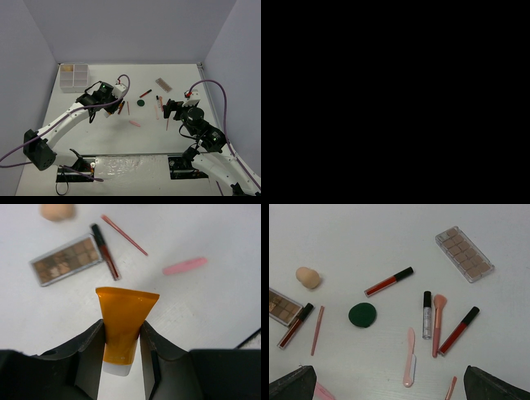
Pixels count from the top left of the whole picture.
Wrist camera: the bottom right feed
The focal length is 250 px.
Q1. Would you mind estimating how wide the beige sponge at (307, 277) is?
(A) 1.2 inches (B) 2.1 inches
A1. B

